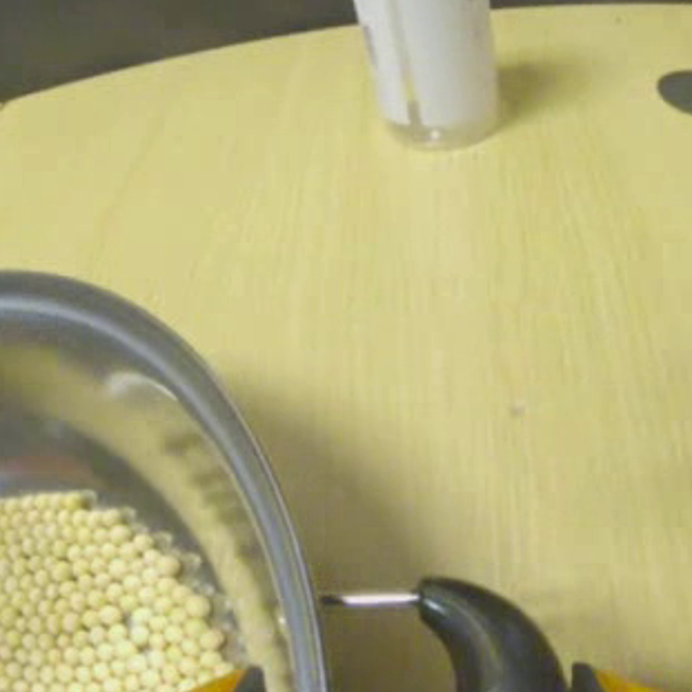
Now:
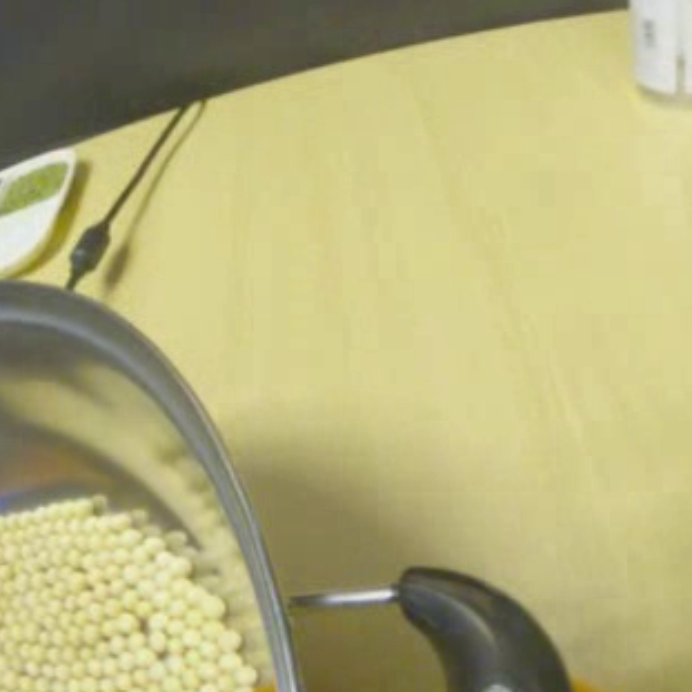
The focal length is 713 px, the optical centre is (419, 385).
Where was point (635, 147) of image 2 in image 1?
[315, 201]
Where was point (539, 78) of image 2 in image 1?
[291, 99]
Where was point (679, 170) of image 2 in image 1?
[344, 238]
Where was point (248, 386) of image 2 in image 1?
out of view
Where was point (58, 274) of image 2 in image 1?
out of view
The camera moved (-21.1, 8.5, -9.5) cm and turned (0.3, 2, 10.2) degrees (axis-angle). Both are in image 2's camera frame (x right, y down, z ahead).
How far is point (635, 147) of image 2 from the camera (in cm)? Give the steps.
Match in image 1: (315, 201)
Lens distortion: too large to triangulate
Depth ~ 41.1 cm
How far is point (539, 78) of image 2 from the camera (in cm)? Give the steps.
Match in image 1: (291, 99)
Lens distortion: too large to triangulate
Depth ~ 47.9 cm
